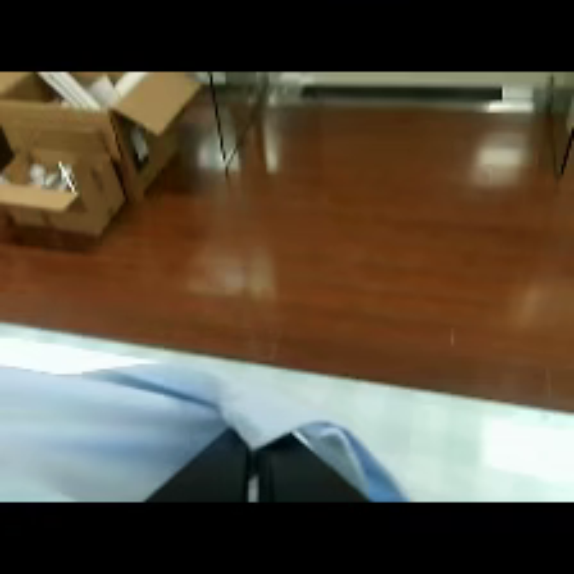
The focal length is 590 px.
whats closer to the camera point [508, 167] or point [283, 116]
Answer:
Should be point [508, 167].
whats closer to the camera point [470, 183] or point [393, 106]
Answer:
Should be point [470, 183].
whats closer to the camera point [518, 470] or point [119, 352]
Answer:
Should be point [518, 470].
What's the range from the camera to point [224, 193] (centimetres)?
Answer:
About 106.1 cm from the camera.
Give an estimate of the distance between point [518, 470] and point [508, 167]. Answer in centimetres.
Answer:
~57.0 cm
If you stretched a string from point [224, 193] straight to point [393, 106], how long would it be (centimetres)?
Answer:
40.4 cm
